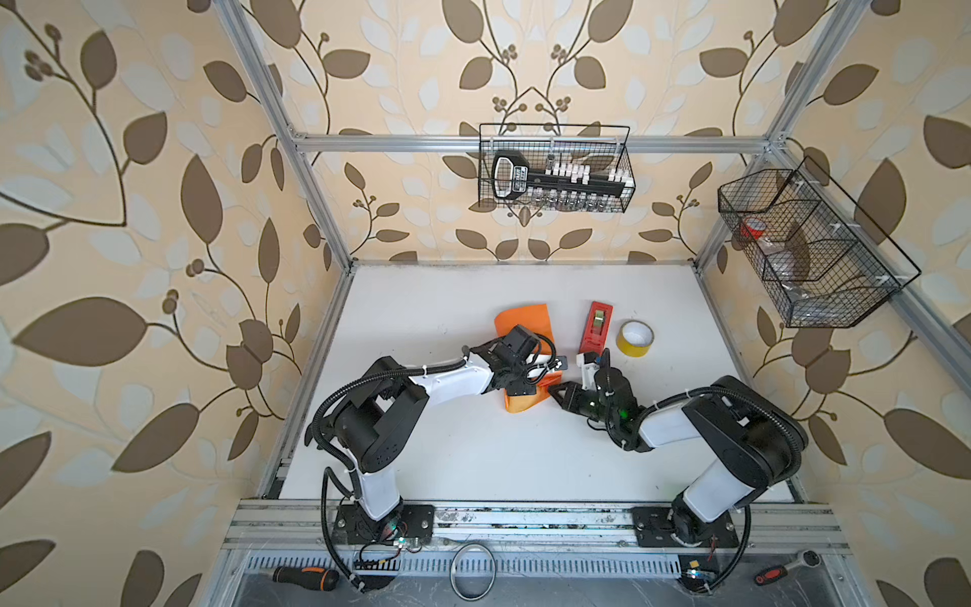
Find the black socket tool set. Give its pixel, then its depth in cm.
(560, 185), 85.7 cm
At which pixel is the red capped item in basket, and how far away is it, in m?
(749, 226), 0.883 m
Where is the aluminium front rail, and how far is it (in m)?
(255, 525), 0.771 m
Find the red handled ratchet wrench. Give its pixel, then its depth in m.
(811, 558), 0.707 m
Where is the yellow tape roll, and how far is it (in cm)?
(634, 338), 103.1 cm
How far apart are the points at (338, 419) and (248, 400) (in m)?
0.46
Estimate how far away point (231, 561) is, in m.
0.72
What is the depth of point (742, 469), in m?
0.47
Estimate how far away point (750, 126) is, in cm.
91.0
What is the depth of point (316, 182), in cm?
103.7
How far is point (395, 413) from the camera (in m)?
0.48
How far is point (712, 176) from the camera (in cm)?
101.2
